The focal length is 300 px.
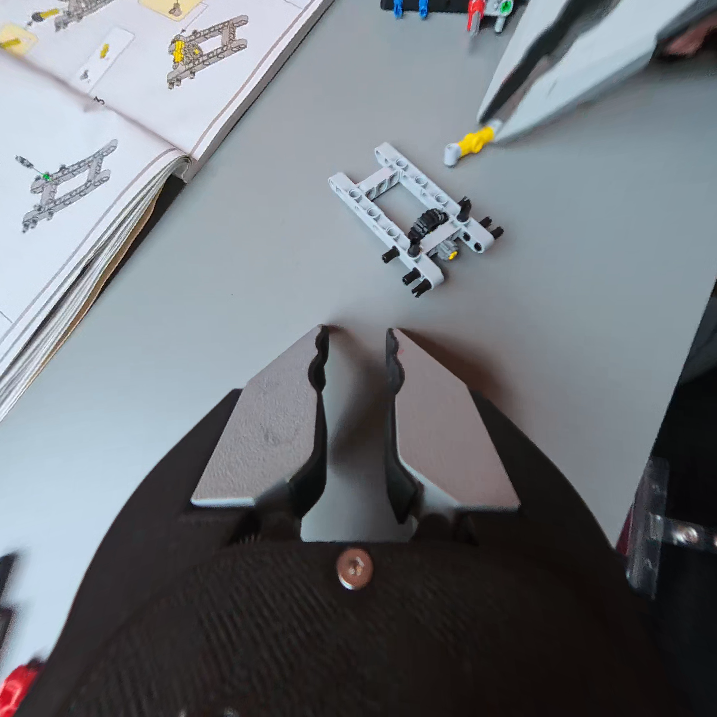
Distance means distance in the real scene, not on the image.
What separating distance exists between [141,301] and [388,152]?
0.510ft

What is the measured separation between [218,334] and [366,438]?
0.092m

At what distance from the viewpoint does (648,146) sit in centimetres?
17.9

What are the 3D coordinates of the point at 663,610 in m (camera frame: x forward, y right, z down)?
(0.177, 0.180, 0.149)

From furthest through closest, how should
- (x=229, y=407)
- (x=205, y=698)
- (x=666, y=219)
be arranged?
1. (x=666, y=219)
2. (x=229, y=407)
3. (x=205, y=698)

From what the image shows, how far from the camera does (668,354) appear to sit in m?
0.155

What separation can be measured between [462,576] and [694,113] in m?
0.297

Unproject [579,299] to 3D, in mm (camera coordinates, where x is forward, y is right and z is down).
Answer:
(160, 118, -32)

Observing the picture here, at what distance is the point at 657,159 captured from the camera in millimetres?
177

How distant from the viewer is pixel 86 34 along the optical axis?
0.184 metres

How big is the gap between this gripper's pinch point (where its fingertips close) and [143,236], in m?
0.128

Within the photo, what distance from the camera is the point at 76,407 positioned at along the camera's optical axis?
14.5 cm

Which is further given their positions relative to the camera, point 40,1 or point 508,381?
point 40,1

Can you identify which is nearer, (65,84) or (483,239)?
(483,239)

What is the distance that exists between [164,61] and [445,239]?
20.4 cm

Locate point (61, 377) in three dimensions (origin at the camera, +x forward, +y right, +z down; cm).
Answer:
(14.8, -14.6, 0.9)

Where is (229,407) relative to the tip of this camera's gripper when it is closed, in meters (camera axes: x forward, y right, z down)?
(-0.065, -0.037, 0.029)

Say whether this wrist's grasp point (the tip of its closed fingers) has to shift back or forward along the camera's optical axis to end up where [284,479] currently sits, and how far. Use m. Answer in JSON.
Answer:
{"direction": "back", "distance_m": 0.085}

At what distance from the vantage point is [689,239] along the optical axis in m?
0.168

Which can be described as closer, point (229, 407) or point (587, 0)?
point (229, 407)

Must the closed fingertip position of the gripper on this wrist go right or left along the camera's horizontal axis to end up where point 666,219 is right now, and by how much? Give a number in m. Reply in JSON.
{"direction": "right", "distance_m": 0.174}

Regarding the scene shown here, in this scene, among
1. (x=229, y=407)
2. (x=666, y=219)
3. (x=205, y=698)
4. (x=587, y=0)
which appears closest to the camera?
(x=205, y=698)

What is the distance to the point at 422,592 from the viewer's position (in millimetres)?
47

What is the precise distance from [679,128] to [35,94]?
0.369 meters

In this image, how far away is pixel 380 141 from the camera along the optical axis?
7.00 inches

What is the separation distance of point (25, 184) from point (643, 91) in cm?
36.2

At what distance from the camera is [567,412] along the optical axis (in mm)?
149
